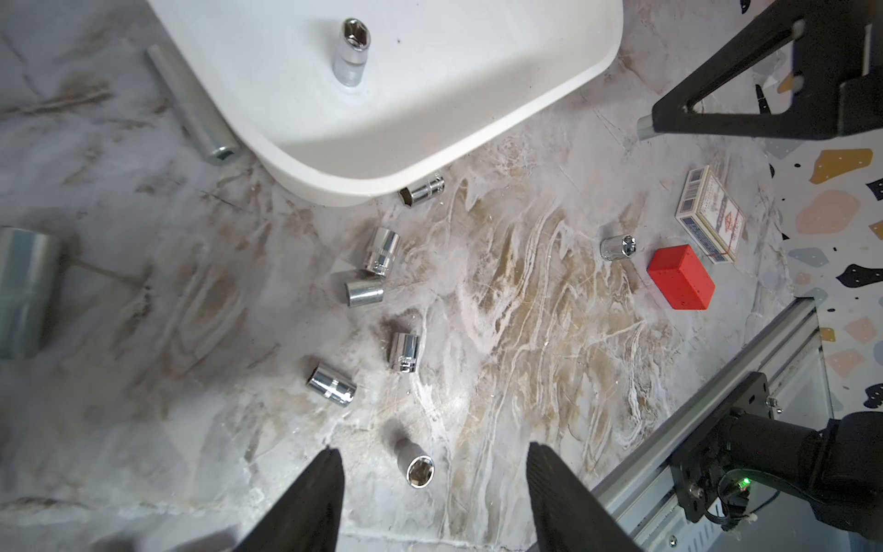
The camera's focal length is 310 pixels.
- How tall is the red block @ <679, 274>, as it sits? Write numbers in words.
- Twenty-nine millimetres
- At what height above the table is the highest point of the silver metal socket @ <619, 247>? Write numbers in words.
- Nineteen millimetres
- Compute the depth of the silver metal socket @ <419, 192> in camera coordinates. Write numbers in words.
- One hundred eighty-eight millimetres
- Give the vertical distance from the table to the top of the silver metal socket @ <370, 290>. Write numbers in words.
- Fifteen millimetres
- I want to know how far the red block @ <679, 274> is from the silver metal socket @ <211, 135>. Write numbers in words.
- Three hundred sixty-two millimetres
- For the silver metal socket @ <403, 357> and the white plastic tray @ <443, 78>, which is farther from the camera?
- The white plastic tray
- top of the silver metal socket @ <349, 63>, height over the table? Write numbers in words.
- Thirty-one millimetres
